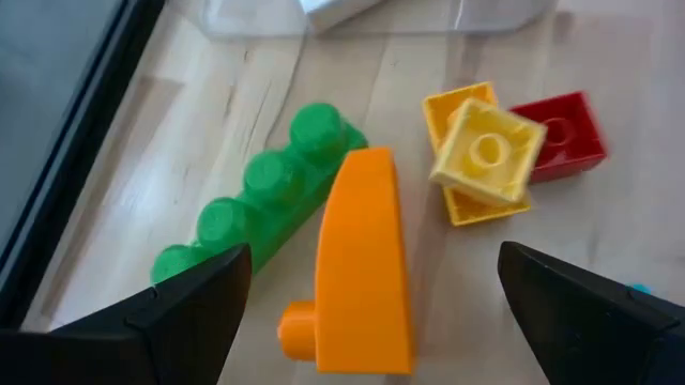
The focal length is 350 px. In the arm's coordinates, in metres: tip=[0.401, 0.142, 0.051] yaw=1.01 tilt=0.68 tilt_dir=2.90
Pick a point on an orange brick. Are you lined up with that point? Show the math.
Orange brick: pixel (364, 272)
Where the gripper would land if lowered straight down: (391, 265)
Error right in the image ≈ -0.011 m
Error up in the image ≈ -0.002 m
Image right, in the arm's axes = (cos(yaw), sin(yaw)) = (cos(1.01), sin(1.01)) = (0.532, 0.847)
Image up, in the arm's axes = (-sin(yaw), cos(yaw)) = (-0.847, 0.532)
Move = error right · image right + error up · image up = -0.011 · (0.532, 0.847) + (-0.002) · (-0.847, 0.532) = (-0.004, -0.010) m
New position = tip + move = (0.401, 0.142) + (-0.004, -0.010) = (0.397, 0.132) m
Length of the move = √((-0.004)² + (-0.010)²) = 0.011 m
Lined up (within 0.02 m)? 0.011 < 0.02, so yes
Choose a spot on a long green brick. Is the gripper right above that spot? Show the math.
Long green brick: pixel (257, 193)
Where the gripper would land if lowered straight down: (391, 265)
Error right in the image ≈ -0.060 m
Error up in the image ≈ 0.035 m
Image right, in the arm's axes = (cos(yaw), sin(yaw)) = (cos(1.01), sin(1.01)) = (0.532, 0.847)
Image up, in the arm's axes = (-sin(yaw), cos(yaw)) = (-0.847, 0.532)
Move = error right · image right + error up · image up = -0.060 · (0.532, 0.847) + 0.035 · (-0.847, 0.532) = (-0.062, -0.032) m
New position = tip + move = (0.401, 0.142) + (-0.062, -0.032) = (0.339, 0.110) m
Length of the move = √((-0.062)² + (-0.032)²) = 0.070 m
Lined up (within 0.02 m)? 0.070 ≥ 0.02, so no
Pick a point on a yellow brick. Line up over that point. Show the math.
Yellow brick: pixel (487, 150)
Where the gripper would land if lowered straight down: (391, 265)
Error right in the image ≈ 0.040 m
Error up in the image ≈ 0.042 m
Image right, in the arm's axes = (cos(yaw), sin(yaw)) = (cos(1.01), sin(1.01)) = (0.532, 0.847)
Image up, in the arm's axes = (-sin(yaw), cos(yaw)) = (-0.847, 0.532)
Move = error right · image right + error up · image up = 0.040 · (0.532, 0.847) + 0.042 · (-0.847, 0.532) = (-0.014, 0.056) m
New position = tip + move = (0.401, 0.142) + (-0.014, 0.056) = (0.387, 0.198) m
Length of the move = √((-0.014)² + 0.056²) = 0.058 m
Lined up before moving (within 0.02 m)? 0.058 ≥ 0.02, so no
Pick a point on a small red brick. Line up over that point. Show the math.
Small red brick: pixel (562, 135)
Where the gripper would land if lowered straight down: (391, 265)
Error right in the image ≈ 0.074 m
Error up in the image ≈ 0.053 m
Image right, in the arm's axes = (cos(yaw), sin(yaw)) = (cos(1.01), sin(1.01)) = (0.532, 0.847)
Image up, in the arm's axes = (-sin(yaw), cos(yaw)) = (-0.847, 0.532)
Move = error right · image right + error up · image up = 0.074 · (0.532, 0.847) + 0.053 · (-0.847, 0.532) = (-0.006, 0.091) m
New position = tip + move = (0.401, 0.142) + (-0.006, 0.091) = (0.395, 0.233) m
Length of the move = √((-0.006)² + 0.091²) = 0.091 m
Lined up before moving (within 0.02 m)? 0.091 ≥ 0.02, so no
